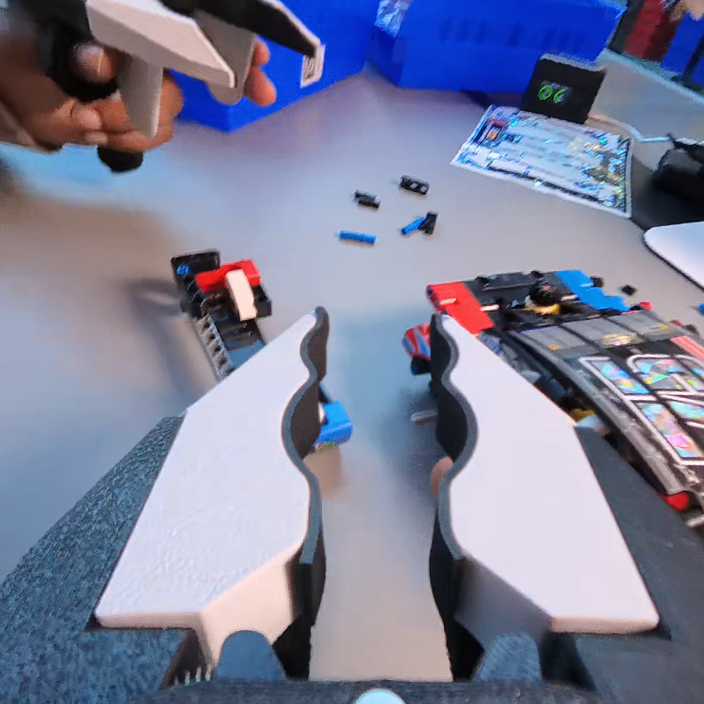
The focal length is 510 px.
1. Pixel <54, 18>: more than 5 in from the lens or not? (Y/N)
Y
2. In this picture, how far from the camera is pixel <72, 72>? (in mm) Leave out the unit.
253
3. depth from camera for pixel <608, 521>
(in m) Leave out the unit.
0.072
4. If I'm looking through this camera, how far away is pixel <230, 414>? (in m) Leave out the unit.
0.097
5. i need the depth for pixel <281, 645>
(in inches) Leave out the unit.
6.3
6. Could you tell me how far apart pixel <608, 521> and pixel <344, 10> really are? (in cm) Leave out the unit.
56.8
